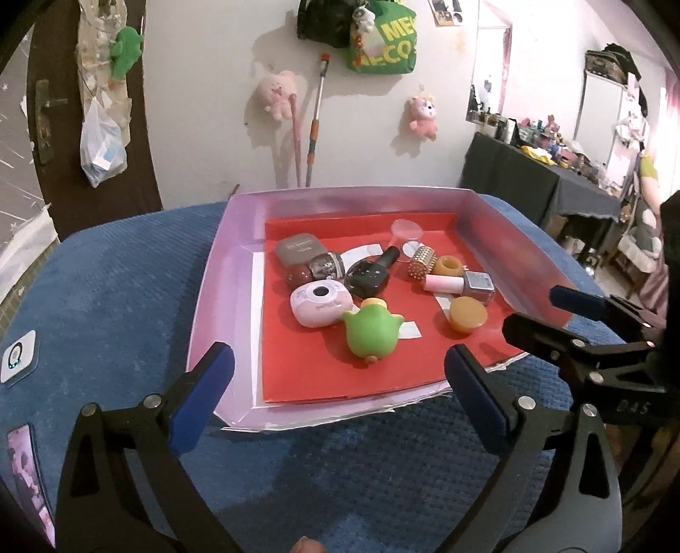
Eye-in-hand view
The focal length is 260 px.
**Question:** Tell me the distance from the viewpoint to the point at (x=401, y=248).
**Answer:** 28.9 centimetres.

**Question:** Tell me the distance from the viewpoint to the point at (x=449, y=435).
**Answer:** 14.9 centimetres.

**Question:** Tell me the distance from the viewpoint to the point at (x=417, y=446).
**Answer:** 14.5 centimetres.

**Question:** Tell me the distance from the viewpoint to the point at (x=551, y=374).
**Answer:** 17.7 centimetres.

**Question:** Tell me the distance from the viewpoint to the point at (x=299, y=101).
**Answer:** 104.7 centimetres.

